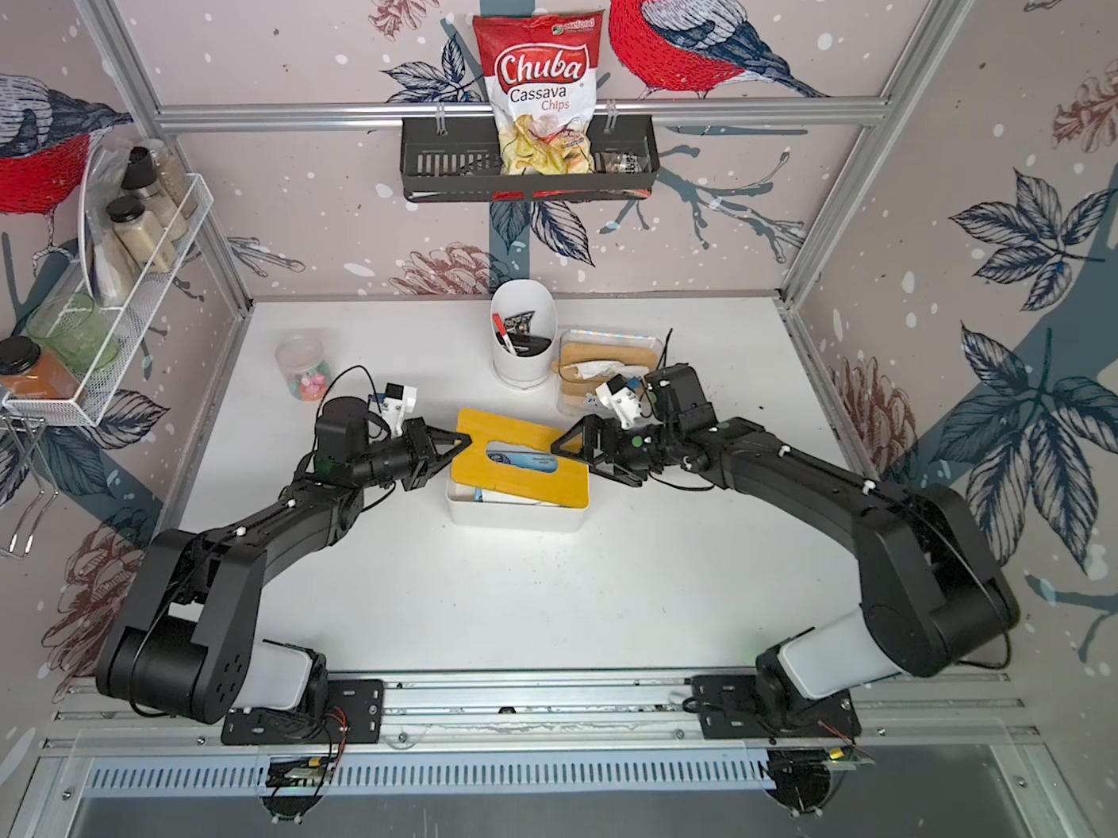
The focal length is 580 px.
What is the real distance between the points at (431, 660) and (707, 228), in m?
0.941
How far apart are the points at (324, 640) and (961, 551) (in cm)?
74.3
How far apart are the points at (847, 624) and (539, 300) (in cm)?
63.0
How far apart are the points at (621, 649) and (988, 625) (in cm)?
47.1
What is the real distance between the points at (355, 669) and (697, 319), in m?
0.898
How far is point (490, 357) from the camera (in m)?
1.095
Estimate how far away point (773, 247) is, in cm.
122.4
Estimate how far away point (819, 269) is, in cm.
119.1
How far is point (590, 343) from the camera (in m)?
1.054
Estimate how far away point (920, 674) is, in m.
0.450
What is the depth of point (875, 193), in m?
1.036
